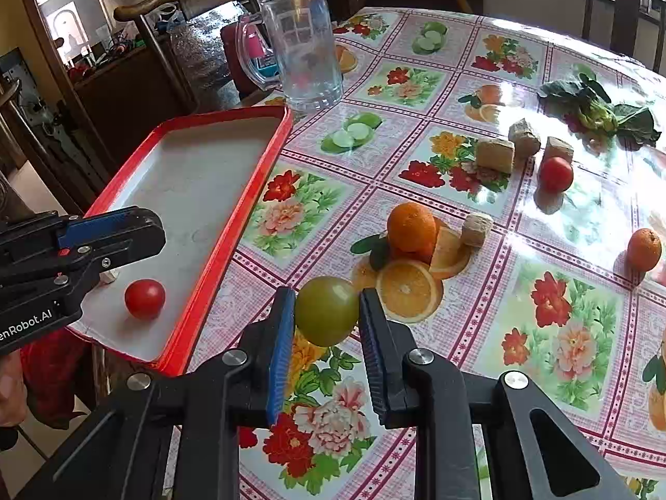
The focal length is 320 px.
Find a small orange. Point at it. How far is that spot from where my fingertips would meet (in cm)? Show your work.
Where the fingertips would meet: pixel (326, 302), depth ≈ 12.9 cm
Small orange: pixel (412, 227), depth ≈ 20.8 cm
Ahead = object depth − fingertip depth = 20.8 − 12.9 = 7.9 cm
Right of the fingertips ≈ 5.8 cm
Down from the fingertips ≈ -2.7 cm
Distance = √(ahead² + right² + down²) = √(7.9² + 5.8² + (-2.7)²) = 10.2 cm
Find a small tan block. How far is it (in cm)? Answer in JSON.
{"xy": [496, 154], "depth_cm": 25.1}
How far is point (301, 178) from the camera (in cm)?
30.1
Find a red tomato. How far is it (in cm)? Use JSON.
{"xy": [146, 293], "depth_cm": 20.6}
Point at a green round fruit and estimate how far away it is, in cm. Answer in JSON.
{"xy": [325, 302], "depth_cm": 11.3}
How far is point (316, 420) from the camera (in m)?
0.16
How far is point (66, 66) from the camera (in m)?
0.85
